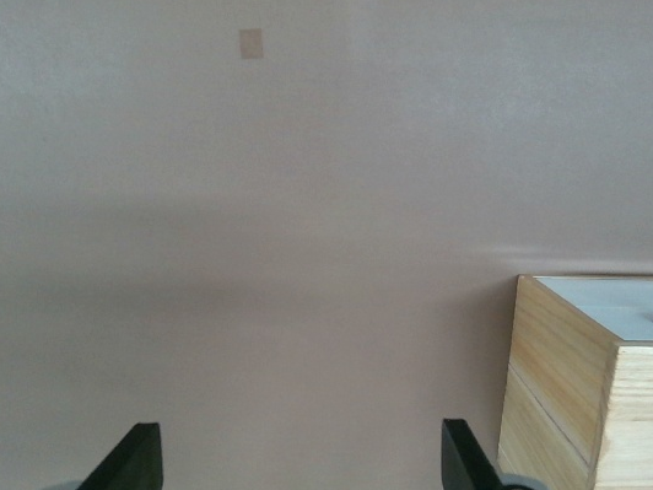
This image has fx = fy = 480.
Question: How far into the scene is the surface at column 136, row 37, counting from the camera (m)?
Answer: 0.505 m

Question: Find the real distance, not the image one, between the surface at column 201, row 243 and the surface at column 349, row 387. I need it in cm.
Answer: 25.5 cm

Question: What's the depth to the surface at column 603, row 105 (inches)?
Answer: 20.2 in

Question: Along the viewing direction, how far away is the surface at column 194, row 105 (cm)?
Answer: 52.0 cm

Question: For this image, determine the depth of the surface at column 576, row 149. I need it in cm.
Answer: 52.4 cm

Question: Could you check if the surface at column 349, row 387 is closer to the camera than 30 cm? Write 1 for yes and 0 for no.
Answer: 0

